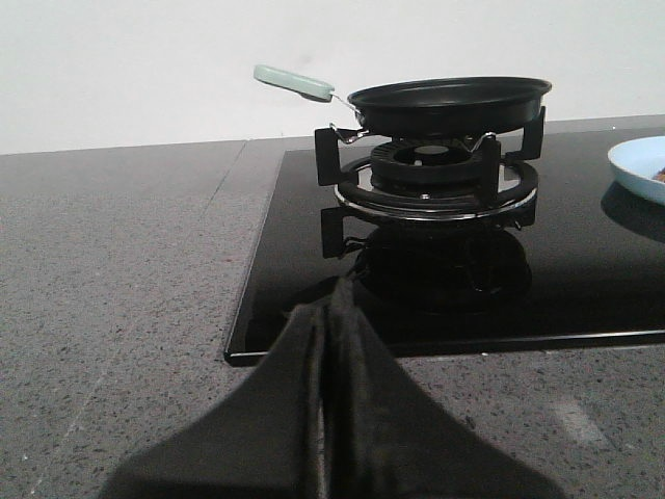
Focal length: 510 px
(1) How far does the camera sit from the surface at (242, 414) in meters?
Solution: It's about 0.070 m away.
(2) Which one is deeper in the image, the surface at (91, 226) or the surface at (45, 335)?
Solution: Probably the surface at (91, 226).
(3) For the log: distance between the surface at (214, 90) and the surface at (420, 321) in meters?
Solution: Looks like 0.531 m.
(4) I'd like the distance from the camera to the surface at (214, 90). (in meters)
Solution: The camera is 0.701 m from the surface at (214, 90).
(5) Give me the range from the camera to the surface at (420, 321). (in meters)
Solution: I'd estimate 0.274 m.
(6) how far away is the surface at (242, 414) from the surface at (49, 371)
(in meters)
Solution: My estimate is 0.232 m.
